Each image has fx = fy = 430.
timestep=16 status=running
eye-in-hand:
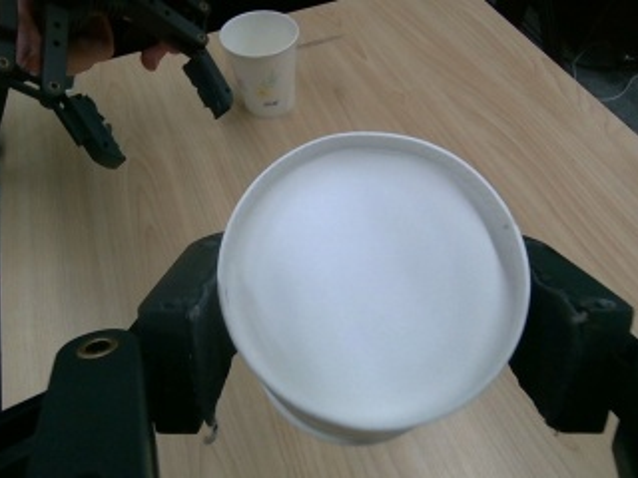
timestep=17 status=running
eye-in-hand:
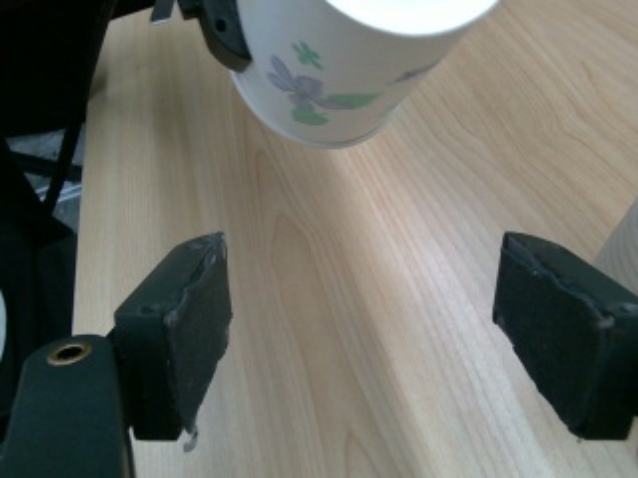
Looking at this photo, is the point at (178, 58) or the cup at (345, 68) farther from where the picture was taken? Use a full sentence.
From the camera's viewpoint, the farther of the point at (178, 58) and the cup at (345, 68) is the point at (178, 58).
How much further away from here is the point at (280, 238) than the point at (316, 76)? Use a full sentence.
The depth offset of the point at (280, 238) relative to the point at (316, 76) is 14.3 centimeters.
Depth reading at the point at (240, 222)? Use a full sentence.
From the viewpoint of this photo, the point at (240, 222) is 26.0 centimeters away.
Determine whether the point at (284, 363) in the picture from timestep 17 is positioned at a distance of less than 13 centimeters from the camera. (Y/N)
N.
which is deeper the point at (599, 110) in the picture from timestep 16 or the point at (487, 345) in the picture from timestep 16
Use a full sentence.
Comparing how far the point at (599, 110) in the picture from timestep 16 and the point at (487, 345) in the picture from timestep 16 are from the camera, the farther is the point at (599, 110) in the picture from timestep 16.
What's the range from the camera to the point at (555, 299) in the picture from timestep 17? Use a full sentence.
Along the camera's viewing axis, the point at (555, 299) in the picture from timestep 17 is 7.5 centimeters out.
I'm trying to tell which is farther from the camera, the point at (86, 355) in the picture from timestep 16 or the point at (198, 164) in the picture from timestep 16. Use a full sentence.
Of the point at (86, 355) in the picture from timestep 16 and the point at (198, 164) in the picture from timestep 16, the more distant from the viewpoint is the point at (198, 164) in the picture from timestep 16.
